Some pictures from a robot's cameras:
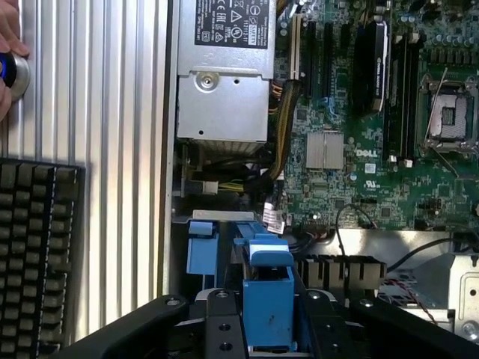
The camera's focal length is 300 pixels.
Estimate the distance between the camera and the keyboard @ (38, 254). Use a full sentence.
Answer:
Measured from the camera, the keyboard @ (38, 254) is 33.2 centimetres away.
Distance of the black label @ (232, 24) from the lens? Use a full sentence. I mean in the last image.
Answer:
The black label @ (232, 24) appears at a camera distance of 20.2 centimetres.
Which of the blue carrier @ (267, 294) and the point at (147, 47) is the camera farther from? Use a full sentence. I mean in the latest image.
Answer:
Comparing the point at (147, 47) and the blue carrier @ (267, 294), the more distant object is the point at (147, 47).
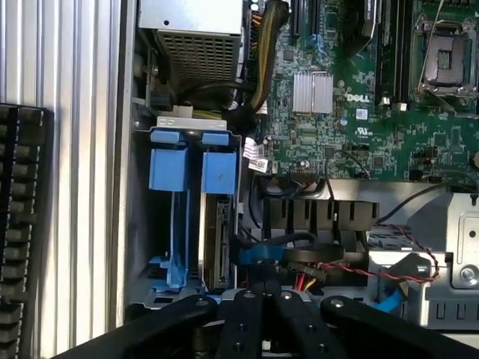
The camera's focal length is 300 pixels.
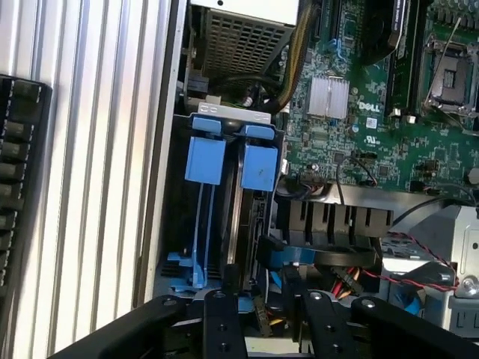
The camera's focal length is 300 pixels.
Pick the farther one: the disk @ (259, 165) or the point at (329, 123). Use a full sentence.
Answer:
Of the disk @ (259, 165) and the point at (329, 123), the more remote from the camera is the point at (329, 123).
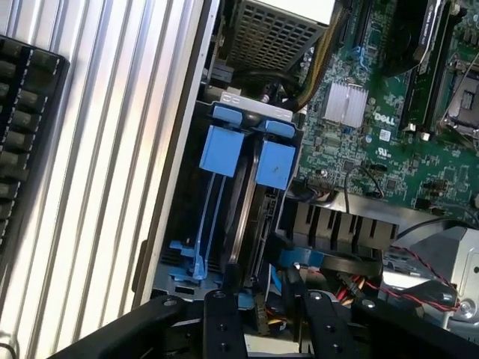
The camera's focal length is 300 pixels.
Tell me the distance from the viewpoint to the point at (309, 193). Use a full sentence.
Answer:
The z-distance from the camera to the point at (309, 193) is 32.3 centimetres.
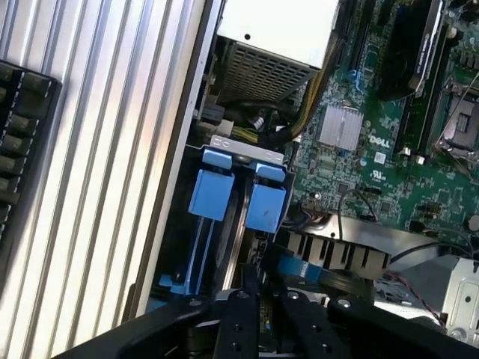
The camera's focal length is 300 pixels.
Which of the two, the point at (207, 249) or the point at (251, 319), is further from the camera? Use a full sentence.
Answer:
In this photo, of the point at (207, 249) and the point at (251, 319), the more distant one is the point at (207, 249).
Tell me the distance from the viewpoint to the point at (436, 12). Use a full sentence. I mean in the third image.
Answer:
The point at (436, 12) lies at roughly 35.2 centimetres from the camera.
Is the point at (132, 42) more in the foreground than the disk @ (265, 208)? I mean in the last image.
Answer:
No.
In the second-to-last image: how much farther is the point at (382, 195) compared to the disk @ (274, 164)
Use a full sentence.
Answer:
Seen from the camera, the point at (382, 195) lies further off than the disk @ (274, 164) by about 14.5 centimetres.
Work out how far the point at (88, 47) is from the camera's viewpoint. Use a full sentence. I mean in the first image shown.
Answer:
Relative to the camera, the point at (88, 47) sits at a depth of 36.6 centimetres.
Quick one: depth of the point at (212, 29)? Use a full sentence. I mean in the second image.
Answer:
The point at (212, 29) lies at roughly 17.9 centimetres from the camera.
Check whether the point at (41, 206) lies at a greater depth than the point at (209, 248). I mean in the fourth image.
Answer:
Yes.
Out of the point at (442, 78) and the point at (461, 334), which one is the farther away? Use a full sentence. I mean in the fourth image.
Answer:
From the camera's viewpoint, the farther of the point at (442, 78) and the point at (461, 334) is the point at (442, 78).
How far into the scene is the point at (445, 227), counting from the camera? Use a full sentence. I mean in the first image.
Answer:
Seen from the camera, the point at (445, 227) lies at a depth of 36.6 centimetres.
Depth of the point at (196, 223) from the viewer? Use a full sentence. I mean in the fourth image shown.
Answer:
The z-distance from the camera to the point at (196, 223) is 21.0 centimetres.
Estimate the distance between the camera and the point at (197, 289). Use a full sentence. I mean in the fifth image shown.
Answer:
From the lens, the point at (197, 289) is about 21.3 centimetres away.
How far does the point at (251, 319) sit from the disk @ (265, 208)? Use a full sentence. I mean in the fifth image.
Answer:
The distance from the disk @ (265, 208) to the point at (251, 319) is 9.1 centimetres.
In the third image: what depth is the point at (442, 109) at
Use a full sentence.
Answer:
Seen from the camera, the point at (442, 109) lies at a depth of 34.8 centimetres.
